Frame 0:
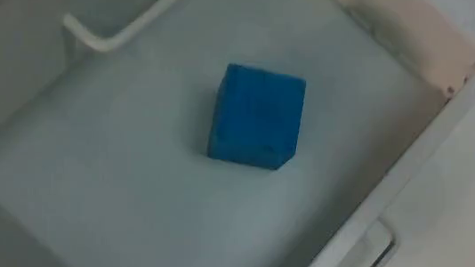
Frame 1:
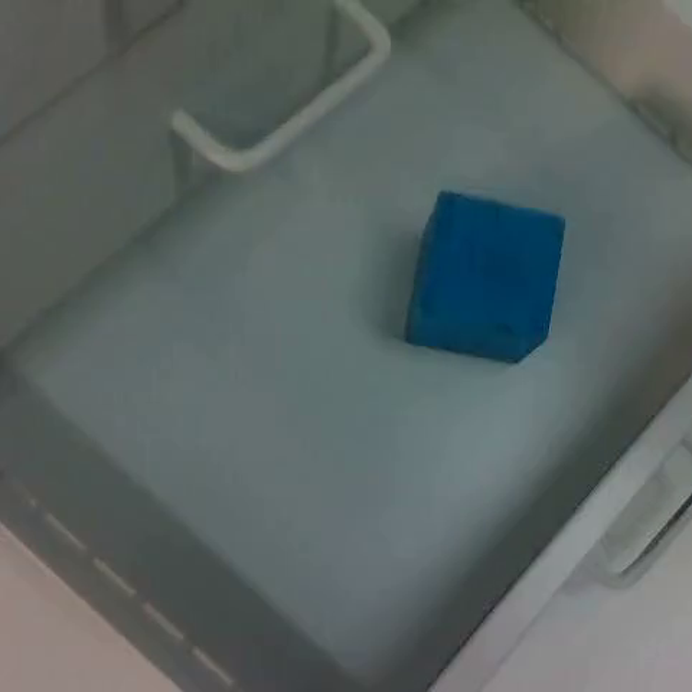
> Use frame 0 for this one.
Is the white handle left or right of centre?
Left
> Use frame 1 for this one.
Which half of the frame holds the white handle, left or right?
Left
